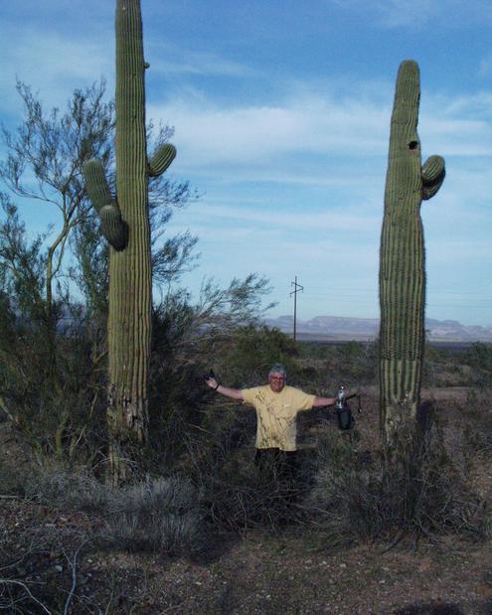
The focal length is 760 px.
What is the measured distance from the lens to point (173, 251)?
37.1 ft

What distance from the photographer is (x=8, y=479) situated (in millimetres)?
7195

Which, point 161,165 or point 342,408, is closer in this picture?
point 342,408

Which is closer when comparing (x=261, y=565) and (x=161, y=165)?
(x=261, y=565)

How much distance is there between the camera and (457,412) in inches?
457

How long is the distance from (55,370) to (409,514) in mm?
4570

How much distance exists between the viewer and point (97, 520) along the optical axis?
6.29 m

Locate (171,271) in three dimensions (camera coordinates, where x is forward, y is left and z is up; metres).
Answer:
(11.27, 1.11, 0.53)

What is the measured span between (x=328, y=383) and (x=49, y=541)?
34.7ft

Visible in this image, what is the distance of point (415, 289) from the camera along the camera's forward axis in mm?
8336

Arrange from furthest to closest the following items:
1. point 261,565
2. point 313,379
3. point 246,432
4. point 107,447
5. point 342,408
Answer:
point 313,379, point 246,432, point 107,447, point 342,408, point 261,565

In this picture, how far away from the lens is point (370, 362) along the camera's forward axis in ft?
68.8

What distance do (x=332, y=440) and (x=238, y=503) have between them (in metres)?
1.04

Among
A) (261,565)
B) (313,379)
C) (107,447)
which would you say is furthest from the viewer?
(313,379)

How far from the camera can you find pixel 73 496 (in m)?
6.68

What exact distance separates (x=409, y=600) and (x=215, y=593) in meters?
1.31

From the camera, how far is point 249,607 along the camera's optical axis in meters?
5.00

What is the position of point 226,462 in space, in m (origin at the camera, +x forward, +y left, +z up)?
(6.98, 0.18, -1.43)

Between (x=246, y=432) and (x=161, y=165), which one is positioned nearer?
(x=161, y=165)

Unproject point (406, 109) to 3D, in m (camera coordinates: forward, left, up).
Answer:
(8.87, -1.88, 2.32)

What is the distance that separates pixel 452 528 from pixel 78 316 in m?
5.21

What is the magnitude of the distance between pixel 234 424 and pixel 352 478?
4230 millimetres

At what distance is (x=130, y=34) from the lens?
27.7 ft
